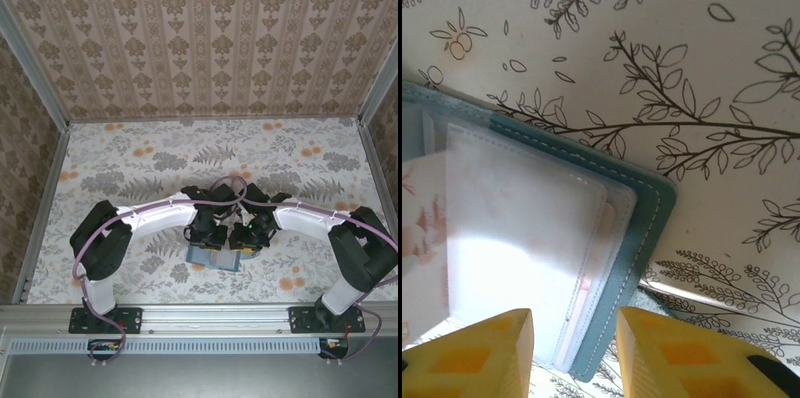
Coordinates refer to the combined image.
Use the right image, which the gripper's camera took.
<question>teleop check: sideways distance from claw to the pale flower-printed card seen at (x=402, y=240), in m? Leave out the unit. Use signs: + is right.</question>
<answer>-0.055</answer>
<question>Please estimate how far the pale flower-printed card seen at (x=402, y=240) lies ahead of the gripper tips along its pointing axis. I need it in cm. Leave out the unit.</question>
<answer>1.9</answer>
